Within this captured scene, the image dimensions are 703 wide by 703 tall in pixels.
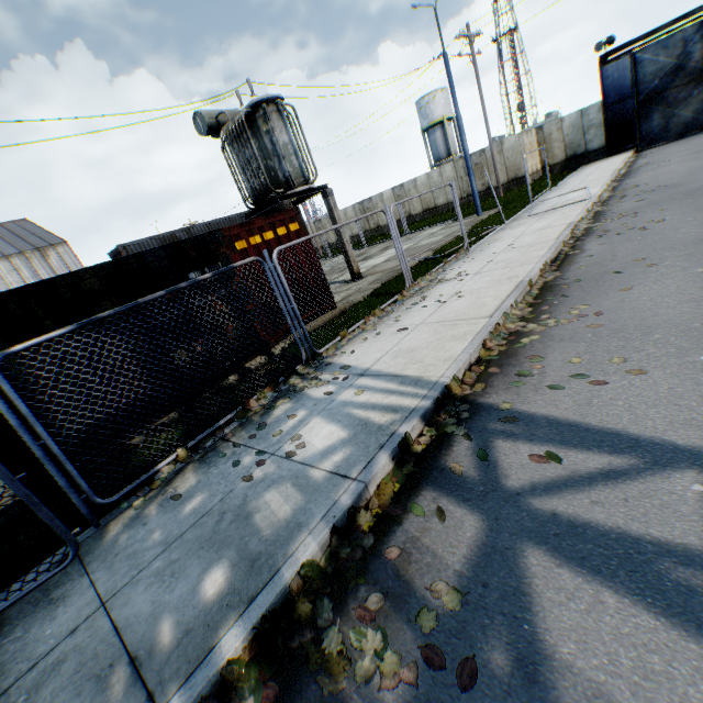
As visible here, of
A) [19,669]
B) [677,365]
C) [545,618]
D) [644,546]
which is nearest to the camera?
[545,618]

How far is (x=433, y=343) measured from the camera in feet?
18.3

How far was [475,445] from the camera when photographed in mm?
3441

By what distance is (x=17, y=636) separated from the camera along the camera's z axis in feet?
9.80

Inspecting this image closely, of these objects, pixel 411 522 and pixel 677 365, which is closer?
pixel 411 522

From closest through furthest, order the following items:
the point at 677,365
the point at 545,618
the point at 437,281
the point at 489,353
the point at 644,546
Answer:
the point at 545,618
the point at 644,546
the point at 677,365
the point at 489,353
the point at 437,281

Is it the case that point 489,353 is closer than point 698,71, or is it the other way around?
point 489,353

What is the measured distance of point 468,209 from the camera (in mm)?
24516

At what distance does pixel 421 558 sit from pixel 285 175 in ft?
39.8

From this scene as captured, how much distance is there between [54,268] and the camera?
3978cm

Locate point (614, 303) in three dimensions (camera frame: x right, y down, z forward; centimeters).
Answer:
(381, -69, 509)

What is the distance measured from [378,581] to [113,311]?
412cm

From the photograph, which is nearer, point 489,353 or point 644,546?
point 644,546

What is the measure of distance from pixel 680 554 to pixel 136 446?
23.5 feet

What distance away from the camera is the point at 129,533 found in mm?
3781

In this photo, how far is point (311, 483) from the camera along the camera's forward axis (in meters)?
3.46

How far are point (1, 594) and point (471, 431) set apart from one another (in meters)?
5.09

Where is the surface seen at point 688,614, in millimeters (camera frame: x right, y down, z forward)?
(1713, 1338, 1788)

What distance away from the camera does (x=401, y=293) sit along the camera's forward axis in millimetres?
8578

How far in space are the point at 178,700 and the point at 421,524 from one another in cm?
188

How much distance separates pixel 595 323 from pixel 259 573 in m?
4.98

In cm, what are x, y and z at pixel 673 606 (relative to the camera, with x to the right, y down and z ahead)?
(168, 133, 183)

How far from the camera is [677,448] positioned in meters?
2.65
